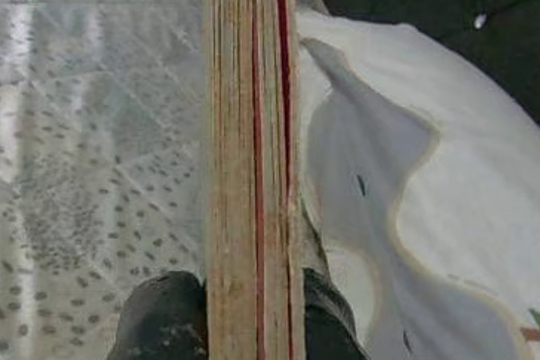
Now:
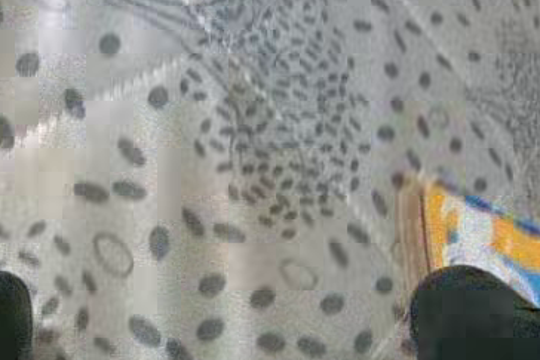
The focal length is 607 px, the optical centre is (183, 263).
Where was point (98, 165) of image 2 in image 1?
out of view
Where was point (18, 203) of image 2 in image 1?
out of view
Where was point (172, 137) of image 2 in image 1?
out of view
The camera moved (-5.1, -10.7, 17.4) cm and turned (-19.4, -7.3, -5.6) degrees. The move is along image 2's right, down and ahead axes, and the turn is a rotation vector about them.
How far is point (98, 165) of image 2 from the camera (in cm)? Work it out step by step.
Match in image 1: out of view, so can't triangulate
Depth by eye ≈ 13.6 cm
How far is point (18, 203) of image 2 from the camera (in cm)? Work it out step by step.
Match in image 1: out of view, so can't triangulate
Depth by eye ≈ 12.5 cm
